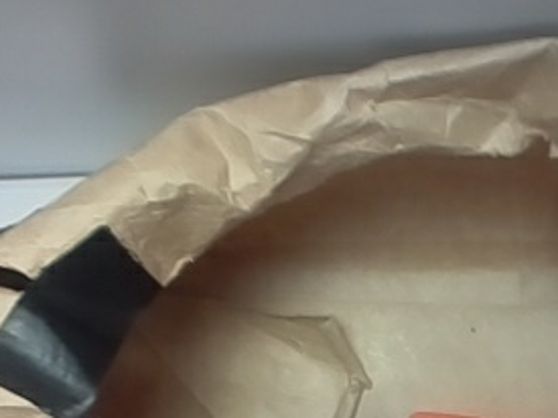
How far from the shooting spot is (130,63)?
0.193 metres

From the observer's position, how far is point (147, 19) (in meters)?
0.172

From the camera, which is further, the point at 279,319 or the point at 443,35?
the point at 279,319

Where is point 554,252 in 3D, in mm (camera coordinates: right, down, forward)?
(90, 14, 213)

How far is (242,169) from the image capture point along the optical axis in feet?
0.489

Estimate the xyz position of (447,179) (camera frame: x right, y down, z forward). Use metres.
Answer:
(0.055, -0.010, 0.219)

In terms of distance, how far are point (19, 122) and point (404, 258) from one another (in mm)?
139

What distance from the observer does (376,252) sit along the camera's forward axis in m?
0.227

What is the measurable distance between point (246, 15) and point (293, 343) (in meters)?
0.113

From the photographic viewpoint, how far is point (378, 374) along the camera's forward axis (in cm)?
22.2

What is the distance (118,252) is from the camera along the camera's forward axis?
14.6 centimetres

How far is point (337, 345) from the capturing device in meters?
0.225

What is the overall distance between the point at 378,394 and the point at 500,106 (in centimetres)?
11.3

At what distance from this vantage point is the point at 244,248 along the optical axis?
0.775 feet

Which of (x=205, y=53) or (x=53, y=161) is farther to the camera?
(x=53, y=161)

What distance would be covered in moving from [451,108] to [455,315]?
0.096 metres

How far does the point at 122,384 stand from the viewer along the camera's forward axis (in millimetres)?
237

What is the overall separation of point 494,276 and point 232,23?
0.118 meters

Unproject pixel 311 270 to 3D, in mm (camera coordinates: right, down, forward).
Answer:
(11, 21, 232)

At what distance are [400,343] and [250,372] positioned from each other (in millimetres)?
53
